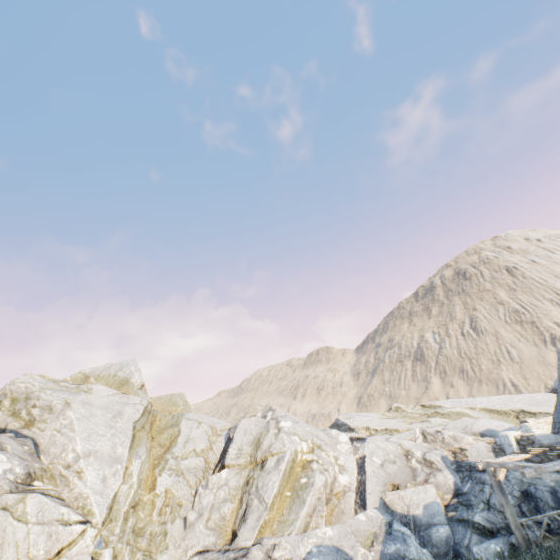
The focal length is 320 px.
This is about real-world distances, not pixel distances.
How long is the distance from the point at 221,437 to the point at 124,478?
664 cm

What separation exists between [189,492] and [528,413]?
87.4 ft

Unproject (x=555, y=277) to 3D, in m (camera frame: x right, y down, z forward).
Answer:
(60.69, -0.27, 69.89)

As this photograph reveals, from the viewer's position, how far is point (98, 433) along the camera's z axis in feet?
49.4

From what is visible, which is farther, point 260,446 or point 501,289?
point 501,289

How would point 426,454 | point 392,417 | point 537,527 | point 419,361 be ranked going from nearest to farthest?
point 537,527, point 426,454, point 392,417, point 419,361

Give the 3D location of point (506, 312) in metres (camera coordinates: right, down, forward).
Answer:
(48.84, 7.27, 68.22)

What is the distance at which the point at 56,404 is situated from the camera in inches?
616

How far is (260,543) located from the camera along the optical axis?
1156cm

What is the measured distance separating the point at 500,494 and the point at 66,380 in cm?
2267

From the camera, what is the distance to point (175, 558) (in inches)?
482

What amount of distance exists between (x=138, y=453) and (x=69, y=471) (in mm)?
3060

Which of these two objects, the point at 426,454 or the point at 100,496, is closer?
the point at 100,496

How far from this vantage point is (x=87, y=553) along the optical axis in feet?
36.2

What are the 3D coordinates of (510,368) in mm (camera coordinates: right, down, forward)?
(41001, 15944, 55894)

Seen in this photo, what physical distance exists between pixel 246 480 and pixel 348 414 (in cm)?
1786

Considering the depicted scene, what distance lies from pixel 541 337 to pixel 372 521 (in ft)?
209

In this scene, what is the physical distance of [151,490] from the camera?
14.5 m

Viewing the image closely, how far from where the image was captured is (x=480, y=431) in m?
21.1

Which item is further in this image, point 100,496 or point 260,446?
point 260,446

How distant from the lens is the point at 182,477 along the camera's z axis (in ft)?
51.5

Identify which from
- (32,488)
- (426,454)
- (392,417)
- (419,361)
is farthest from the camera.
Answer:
(419,361)

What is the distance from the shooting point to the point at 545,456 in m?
12.3
